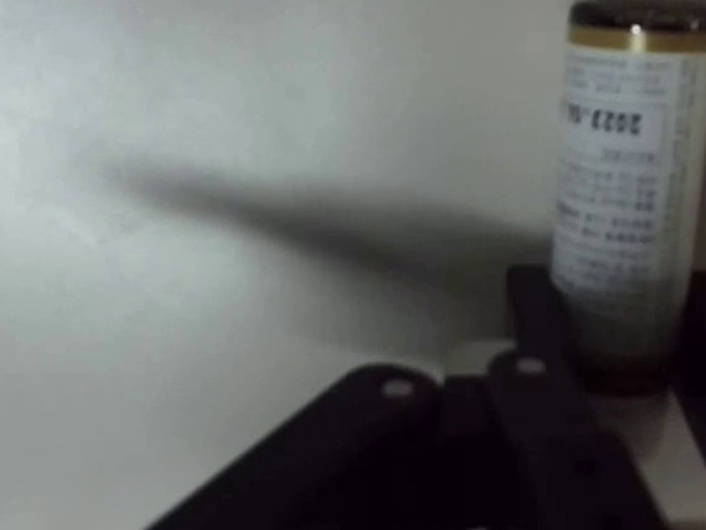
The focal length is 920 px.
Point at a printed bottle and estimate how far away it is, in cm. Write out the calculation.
Position in the image: (632, 147)
Edge pixels: (557, 180), (701, 192)
Span in pixels = √((701 − 557)² + (192 − 180)²) = 144 px
Physical span ≈ 2.3 cm
Depth = focal length × physical span ÷ span in pixels = 920 × 2.3 ÷ 144 = 14.7 cm
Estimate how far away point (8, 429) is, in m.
0.17
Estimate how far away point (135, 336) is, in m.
0.17
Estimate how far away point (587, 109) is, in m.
0.14
